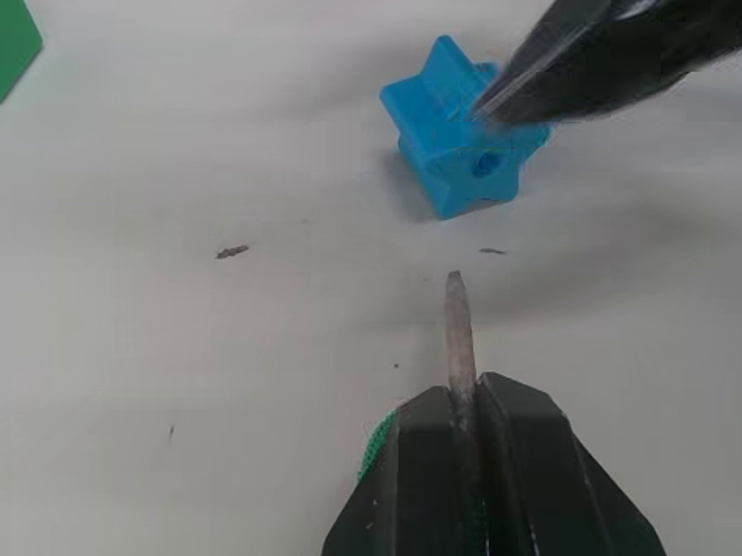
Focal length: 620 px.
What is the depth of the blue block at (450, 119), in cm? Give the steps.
True size: about 3.8 cm
Edge pixels: (413, 76), (514, 195)
Apparent size = sqrt((514 - 413)^2 + (195 - 76)^2) = 156 px
Depth = focal length * true size / apparent size = 620 * 3.8 / 156 = 15.1 cm
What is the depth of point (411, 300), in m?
0.14
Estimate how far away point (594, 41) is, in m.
0.09
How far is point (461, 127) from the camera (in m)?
0.14
